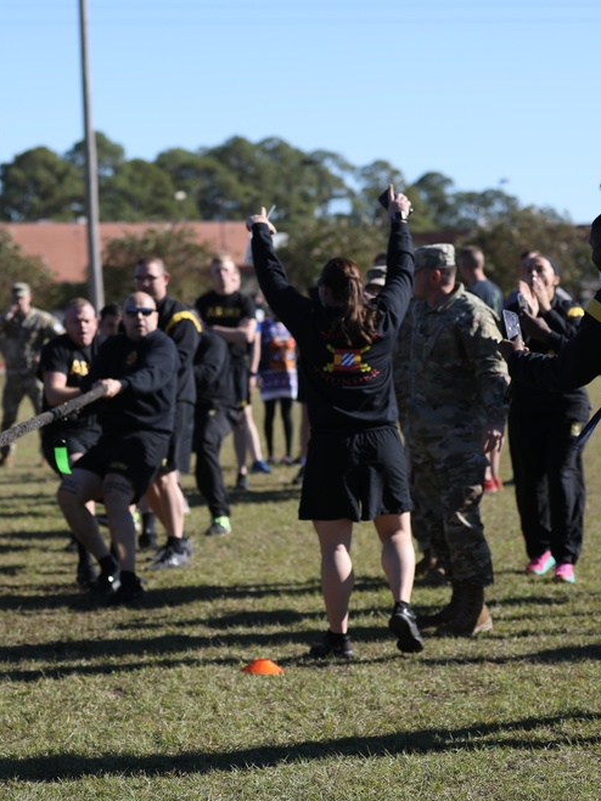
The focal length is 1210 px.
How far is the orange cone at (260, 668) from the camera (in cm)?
640.6
